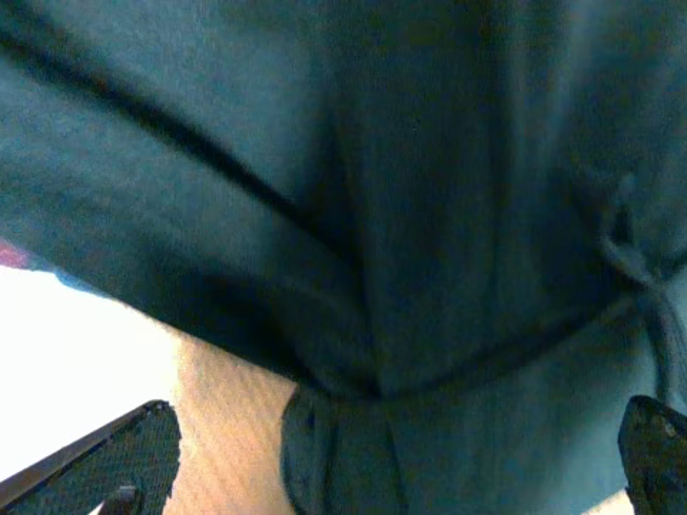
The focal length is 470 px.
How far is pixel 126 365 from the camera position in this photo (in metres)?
0.153

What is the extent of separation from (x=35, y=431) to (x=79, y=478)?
91 mm

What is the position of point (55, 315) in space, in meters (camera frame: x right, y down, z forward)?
(-0.084, 0.017, 0.144)

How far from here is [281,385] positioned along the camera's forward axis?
0.172m

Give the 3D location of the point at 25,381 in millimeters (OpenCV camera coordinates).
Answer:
(-92, 36, 144)

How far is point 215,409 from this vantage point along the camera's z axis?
0.541 ft

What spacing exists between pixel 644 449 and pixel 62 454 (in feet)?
0.313

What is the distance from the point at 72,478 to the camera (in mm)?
73

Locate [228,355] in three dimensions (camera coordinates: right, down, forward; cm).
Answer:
(-3.9, 3.4, 16.3)

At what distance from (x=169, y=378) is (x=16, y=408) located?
0.135 ft

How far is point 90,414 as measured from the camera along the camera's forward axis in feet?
0.498

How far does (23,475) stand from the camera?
6.9cm

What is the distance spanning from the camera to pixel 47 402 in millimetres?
147

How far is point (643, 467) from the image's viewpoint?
7.6 centimetres

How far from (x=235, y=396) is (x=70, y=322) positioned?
56 millimetres

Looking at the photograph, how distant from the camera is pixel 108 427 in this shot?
8.4 cm
